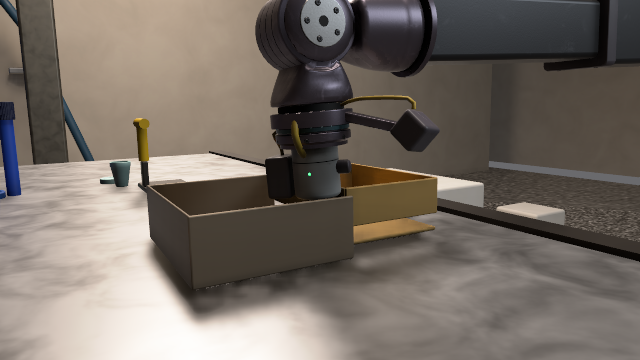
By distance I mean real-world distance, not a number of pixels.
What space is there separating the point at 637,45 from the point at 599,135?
21.853 ft

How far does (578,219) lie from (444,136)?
8.764 feet

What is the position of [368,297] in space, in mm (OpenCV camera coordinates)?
(33, 81, 327)

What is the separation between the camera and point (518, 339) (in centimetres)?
26.5

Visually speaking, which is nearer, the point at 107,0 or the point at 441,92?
the point at 107,0

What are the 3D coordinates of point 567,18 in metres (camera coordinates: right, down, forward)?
(0.252, -0.164, 0.487)

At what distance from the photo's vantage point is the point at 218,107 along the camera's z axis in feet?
15.729

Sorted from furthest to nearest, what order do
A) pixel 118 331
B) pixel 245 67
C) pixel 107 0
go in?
pixel 245 67 → pixel 107 0 → pixel 118 331

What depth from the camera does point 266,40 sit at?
15.08 inches

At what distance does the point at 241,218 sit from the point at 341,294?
9.3cm

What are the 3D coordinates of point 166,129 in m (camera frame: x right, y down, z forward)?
(-1.469, -0.483, 4.574)

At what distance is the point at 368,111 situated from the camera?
5683mm

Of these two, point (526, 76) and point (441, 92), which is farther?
point (526, 76)

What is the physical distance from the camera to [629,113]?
5.935 metres

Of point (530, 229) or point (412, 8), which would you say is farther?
point (530, 229)

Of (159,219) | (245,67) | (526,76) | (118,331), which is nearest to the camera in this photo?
(118,331)

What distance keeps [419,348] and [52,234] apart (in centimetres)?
42.8

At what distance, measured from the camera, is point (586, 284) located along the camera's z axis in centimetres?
34.3

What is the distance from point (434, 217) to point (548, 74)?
719.8 centimetres

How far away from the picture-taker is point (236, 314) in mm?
304

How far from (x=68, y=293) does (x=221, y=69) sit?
4642 mm

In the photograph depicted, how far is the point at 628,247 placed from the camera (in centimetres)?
40.8

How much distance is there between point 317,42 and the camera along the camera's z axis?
36.1cm
